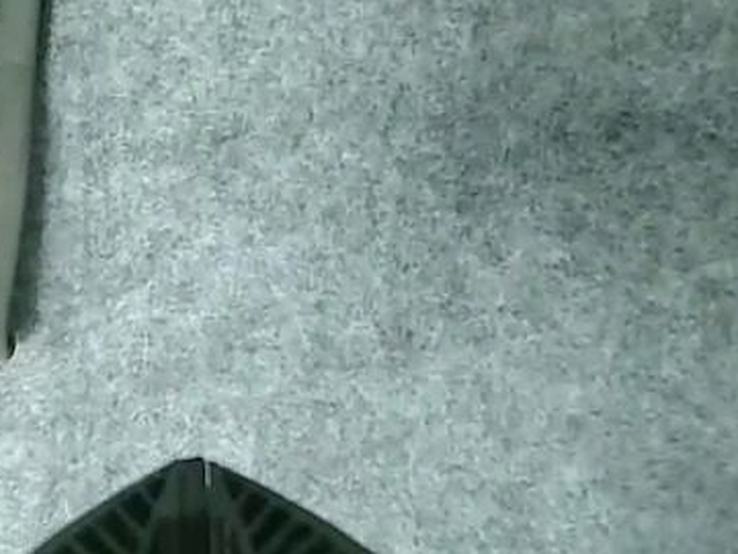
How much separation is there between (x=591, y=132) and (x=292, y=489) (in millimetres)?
112

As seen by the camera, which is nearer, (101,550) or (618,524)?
(101,550)

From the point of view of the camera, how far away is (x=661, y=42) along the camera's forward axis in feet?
0.73

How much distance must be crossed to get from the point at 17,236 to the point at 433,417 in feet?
0.36

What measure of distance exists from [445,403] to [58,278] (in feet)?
0.34

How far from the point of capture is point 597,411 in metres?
0.23

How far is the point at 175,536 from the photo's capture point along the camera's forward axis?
0.366 feet

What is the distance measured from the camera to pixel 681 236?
22.8 cm

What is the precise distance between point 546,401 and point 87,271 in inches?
4.65

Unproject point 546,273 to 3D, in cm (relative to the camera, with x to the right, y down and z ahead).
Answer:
(4.2, -0.1, 22.8)

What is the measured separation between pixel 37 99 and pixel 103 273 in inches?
1.80

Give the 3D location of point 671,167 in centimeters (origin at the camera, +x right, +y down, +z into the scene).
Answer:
(6.9, -2.5, 22.6)

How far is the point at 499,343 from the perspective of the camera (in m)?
0.23

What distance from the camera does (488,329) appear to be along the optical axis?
22.9 cm

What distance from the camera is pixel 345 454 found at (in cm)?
23.0

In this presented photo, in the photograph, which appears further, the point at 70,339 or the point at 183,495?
the point at 70,339

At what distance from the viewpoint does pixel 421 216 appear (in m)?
0.23

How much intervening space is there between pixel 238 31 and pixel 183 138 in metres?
0.03

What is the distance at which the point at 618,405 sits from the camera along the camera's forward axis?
0.755 feet

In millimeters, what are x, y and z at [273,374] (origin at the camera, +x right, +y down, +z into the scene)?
(-24, 24, 229)
